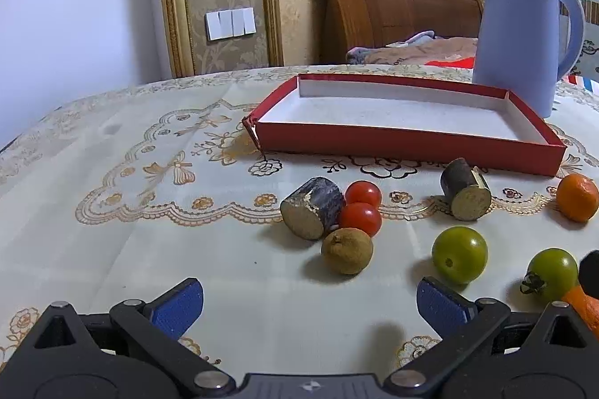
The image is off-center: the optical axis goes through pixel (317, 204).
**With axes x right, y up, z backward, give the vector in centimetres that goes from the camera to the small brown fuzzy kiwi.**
(2.1, -2.8, -19.0)

